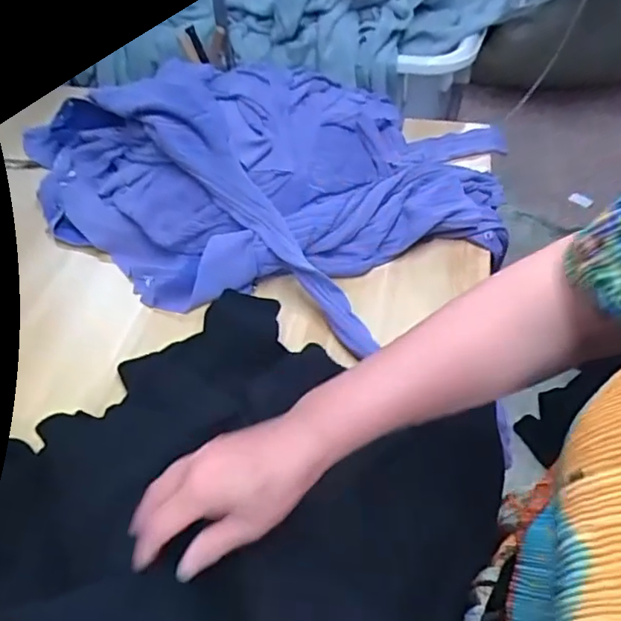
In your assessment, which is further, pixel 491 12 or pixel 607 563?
pixel 491 12

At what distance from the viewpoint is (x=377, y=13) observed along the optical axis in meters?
1.05

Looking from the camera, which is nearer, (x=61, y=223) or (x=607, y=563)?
(x=607, y=563)

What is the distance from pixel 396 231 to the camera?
798mm

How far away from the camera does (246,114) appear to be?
0.84 meters

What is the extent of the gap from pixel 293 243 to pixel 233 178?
13.7cm

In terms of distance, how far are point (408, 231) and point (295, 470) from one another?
1.699 feet

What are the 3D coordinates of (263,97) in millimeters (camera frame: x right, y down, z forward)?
(-72, -324, 865)

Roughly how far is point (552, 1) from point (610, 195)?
764mm

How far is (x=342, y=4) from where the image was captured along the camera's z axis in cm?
105.3

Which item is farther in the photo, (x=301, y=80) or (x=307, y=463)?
(x=301, y=80)

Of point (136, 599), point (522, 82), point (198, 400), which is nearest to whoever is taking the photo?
point (136, 599)

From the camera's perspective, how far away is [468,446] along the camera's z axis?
0.57 metres

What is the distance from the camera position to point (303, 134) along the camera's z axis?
84.0 centimetres

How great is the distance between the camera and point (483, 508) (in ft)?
1.86

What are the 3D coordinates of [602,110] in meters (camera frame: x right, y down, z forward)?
(1.232, -0.843, 2.400)

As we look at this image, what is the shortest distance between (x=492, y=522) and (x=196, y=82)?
756 mm

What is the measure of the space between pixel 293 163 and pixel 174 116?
18.7cm

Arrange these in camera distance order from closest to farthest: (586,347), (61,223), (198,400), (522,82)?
(586,347)
(198,400)
(61,223)
(522,82)

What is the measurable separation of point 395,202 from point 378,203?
0.02m

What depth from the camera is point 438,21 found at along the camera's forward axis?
1.11 metres

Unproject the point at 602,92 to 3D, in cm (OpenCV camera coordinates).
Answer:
(122.9, -91.8, 240.1)

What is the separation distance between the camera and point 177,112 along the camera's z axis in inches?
33.02
